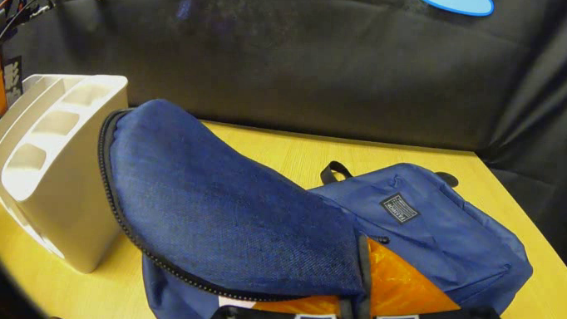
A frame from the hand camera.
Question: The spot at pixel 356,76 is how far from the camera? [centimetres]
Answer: 48.6

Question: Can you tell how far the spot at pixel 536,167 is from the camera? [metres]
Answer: 0.499

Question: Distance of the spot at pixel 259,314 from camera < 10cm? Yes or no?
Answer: yes

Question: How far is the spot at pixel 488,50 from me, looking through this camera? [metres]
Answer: 0.385

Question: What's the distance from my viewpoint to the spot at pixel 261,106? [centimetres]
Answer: 57.3

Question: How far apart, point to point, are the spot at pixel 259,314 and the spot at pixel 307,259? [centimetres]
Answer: 3.5

